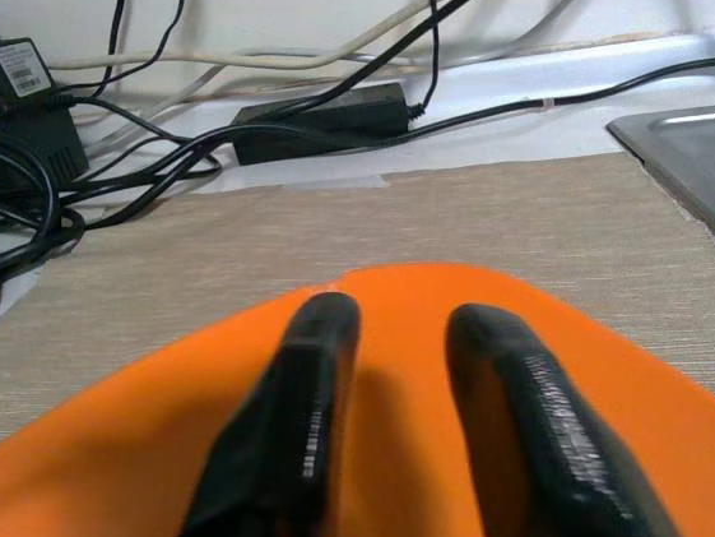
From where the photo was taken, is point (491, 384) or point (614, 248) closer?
point (491, 384)

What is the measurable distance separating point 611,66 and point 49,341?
42.8 centimetres

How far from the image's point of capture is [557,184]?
0.958ft

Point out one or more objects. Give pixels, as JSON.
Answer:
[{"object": "plate", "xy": [395, 485]}]

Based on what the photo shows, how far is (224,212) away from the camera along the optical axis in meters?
0.329

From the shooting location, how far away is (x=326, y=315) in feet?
0.300

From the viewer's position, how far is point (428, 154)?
36.3 centimetres

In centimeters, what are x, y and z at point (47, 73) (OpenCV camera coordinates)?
(-25.5, -16.0, 42.3)

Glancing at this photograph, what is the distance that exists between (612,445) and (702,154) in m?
0.307

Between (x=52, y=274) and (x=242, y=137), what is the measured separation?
160mm

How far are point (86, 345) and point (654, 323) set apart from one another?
0.766ft

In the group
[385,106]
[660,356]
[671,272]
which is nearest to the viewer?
[660,356]

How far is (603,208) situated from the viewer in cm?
26.2

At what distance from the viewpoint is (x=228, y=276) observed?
25.9 cm

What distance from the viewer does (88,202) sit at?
13.96 inches

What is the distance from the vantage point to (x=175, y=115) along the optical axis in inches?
17.74

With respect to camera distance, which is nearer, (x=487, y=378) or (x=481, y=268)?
(x=487, y=378)

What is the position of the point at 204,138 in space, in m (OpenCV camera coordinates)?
(-0.106, -0.090, 0.357)
